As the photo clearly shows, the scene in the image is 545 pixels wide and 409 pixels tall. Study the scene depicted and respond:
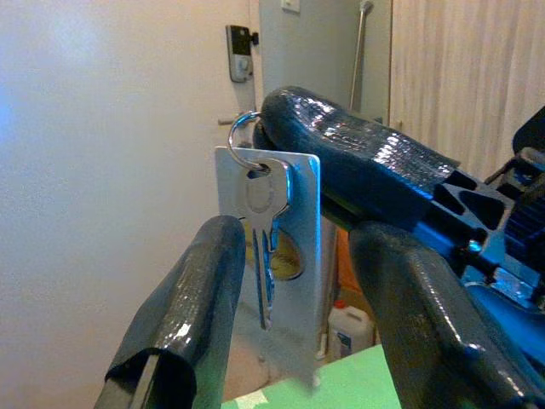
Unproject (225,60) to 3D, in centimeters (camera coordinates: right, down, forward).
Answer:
(-12.5, -36.6, 86.8)

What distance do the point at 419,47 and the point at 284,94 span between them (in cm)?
97.1

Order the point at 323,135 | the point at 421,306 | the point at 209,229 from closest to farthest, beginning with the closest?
the point at 421,306 < the point at 209,229 < the point at 323,135

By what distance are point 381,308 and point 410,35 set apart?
1.026 metres

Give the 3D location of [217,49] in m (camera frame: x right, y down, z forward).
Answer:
(-0.143, -0.390, 0.857)

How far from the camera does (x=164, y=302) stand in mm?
63

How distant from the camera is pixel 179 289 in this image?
0.211 feet

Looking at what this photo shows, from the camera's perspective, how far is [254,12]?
885 mm

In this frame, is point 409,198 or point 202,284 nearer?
point 202,284

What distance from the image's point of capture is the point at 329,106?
11.6 cm

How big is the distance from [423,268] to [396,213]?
1.34 inches

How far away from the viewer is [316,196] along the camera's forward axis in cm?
10.3

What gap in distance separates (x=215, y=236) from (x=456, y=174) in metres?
0.079

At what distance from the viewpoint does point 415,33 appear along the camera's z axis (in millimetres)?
917

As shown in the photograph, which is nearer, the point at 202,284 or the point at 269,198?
the point at 202,284

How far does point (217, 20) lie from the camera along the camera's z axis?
85.1 centimetres

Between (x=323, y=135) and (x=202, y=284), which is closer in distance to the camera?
(x=202, y=284)

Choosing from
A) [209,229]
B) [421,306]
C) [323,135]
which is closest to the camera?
[421,306]

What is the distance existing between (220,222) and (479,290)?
0.246 feet

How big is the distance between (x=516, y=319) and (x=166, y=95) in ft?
2.741

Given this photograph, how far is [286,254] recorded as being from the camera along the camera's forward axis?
11.5cm

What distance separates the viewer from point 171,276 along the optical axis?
6.9 centimetres

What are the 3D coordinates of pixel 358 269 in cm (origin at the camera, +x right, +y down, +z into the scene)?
(2.2, 1.7, 9.3)
